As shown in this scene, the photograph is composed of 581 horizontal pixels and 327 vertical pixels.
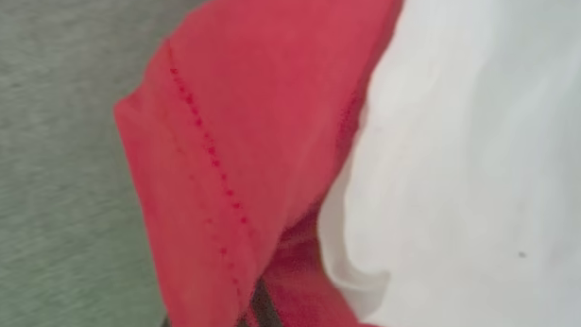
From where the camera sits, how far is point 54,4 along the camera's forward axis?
9.8 centimetres

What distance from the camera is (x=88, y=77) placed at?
0.10m

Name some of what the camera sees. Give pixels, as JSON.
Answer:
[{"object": "red hem", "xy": [211, 177]}]

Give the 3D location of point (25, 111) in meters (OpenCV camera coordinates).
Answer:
(-0.058, -0.012, 0.096)

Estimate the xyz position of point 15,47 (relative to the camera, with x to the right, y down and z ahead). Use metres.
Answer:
(-0.060, -0.026, 0.096)

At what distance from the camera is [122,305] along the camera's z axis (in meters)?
0.10

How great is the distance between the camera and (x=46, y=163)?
9.7cm

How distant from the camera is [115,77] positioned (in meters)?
0.10

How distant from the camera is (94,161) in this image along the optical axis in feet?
0.33

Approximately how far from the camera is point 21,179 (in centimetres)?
9.6

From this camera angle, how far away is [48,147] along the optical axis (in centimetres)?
9.7
